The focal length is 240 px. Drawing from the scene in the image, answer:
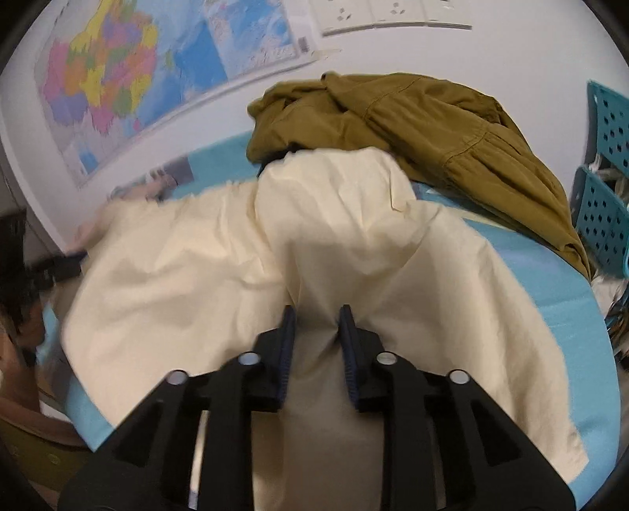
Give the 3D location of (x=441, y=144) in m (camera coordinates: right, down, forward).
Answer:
(0.105, -0.093, 0.167)

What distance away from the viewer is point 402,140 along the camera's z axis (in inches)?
7.54

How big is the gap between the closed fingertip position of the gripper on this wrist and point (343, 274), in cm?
3.1

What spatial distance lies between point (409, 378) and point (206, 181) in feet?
1.58

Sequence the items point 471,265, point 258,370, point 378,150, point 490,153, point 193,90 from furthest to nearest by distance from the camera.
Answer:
point 193,90
point 378,150
point 490,153
point 471,265
point 258,370

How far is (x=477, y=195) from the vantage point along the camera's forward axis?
0.15 meters

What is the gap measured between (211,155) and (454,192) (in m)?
0.45

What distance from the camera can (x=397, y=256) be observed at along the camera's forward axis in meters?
0.14

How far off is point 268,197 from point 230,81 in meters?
0.34

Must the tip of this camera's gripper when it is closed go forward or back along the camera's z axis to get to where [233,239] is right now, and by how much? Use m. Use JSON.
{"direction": "forward", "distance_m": 0.050}

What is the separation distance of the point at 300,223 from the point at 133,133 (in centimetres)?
57.9

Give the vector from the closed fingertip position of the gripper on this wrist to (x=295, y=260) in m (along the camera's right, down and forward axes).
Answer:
(-0.013, -0.034, 0.016)

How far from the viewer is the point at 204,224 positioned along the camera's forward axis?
0.630 ft

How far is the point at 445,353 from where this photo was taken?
0.310 feet

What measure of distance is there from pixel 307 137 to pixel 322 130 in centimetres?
1.9

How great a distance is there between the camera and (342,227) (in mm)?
156

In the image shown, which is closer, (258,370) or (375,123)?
(258,370)

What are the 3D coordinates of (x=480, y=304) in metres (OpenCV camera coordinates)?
(0.081, 0.024, 0.098)

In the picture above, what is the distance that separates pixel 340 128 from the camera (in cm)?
23.7

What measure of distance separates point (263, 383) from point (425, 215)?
0.14 m

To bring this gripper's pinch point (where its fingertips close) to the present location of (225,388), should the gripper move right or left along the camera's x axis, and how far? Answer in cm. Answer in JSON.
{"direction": "left", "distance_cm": 2.8}

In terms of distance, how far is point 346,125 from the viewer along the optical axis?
23.5 cm

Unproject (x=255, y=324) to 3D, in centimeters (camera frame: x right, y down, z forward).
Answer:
(-3.4, 3.8, 13.1)

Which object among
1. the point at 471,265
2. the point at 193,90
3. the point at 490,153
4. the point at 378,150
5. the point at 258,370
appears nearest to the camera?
the point at 258,370

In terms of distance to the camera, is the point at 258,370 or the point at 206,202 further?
the point at 206,202

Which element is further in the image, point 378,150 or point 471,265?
point 378,150

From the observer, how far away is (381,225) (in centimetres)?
15.8
